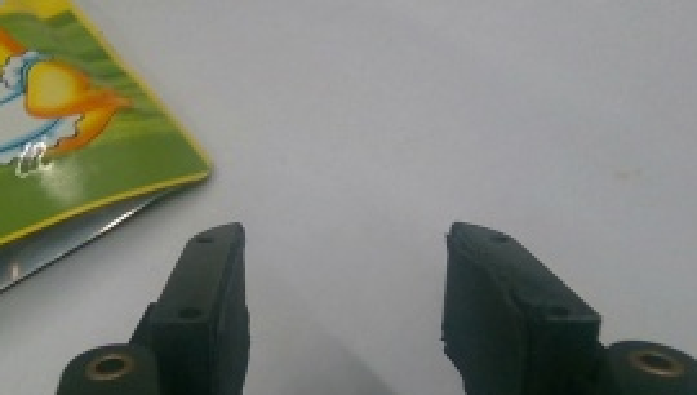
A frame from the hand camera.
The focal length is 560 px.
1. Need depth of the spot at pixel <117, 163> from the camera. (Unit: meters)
0.148 m
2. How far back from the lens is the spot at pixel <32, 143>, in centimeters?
14.3 cm
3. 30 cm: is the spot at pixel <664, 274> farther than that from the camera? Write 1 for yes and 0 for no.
0
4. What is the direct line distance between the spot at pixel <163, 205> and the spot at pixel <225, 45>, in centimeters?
7.7 cm
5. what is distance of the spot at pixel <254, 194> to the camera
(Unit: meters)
0.160 m
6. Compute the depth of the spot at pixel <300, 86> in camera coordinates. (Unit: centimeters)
19.2 cm
